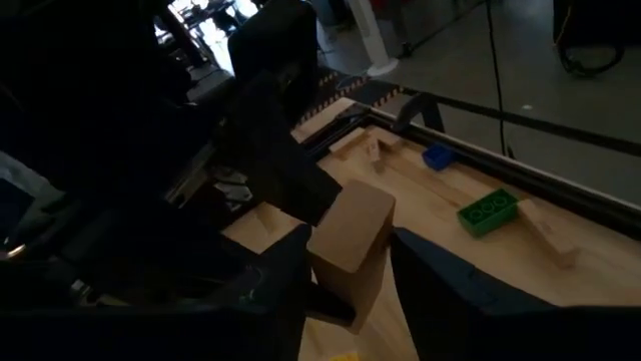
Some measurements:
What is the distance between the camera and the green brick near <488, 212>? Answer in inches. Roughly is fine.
15 in.
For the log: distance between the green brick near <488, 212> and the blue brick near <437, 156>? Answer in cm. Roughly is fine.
13 cm.
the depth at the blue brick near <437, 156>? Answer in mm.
485 mm.
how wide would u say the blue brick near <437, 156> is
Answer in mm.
40 mm.
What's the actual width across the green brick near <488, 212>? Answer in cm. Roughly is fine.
4 cm.
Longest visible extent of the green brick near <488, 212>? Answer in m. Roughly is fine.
0.07 m.
